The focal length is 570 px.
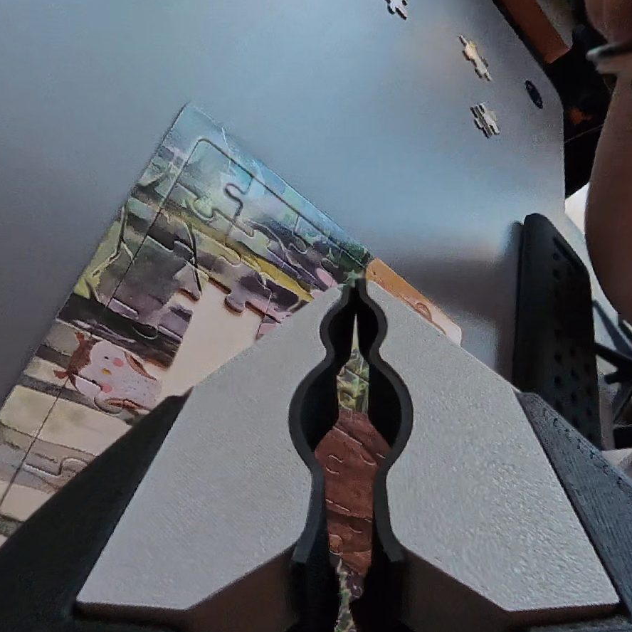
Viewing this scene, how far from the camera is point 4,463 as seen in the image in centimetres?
18.4

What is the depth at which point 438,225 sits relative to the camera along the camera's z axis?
40.8 cm

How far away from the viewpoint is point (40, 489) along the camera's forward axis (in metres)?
0.19

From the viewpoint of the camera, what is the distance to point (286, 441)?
0.09 metres

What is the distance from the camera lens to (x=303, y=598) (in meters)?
0.07

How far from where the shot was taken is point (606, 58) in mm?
198

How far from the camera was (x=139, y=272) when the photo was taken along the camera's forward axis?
0.781 feet
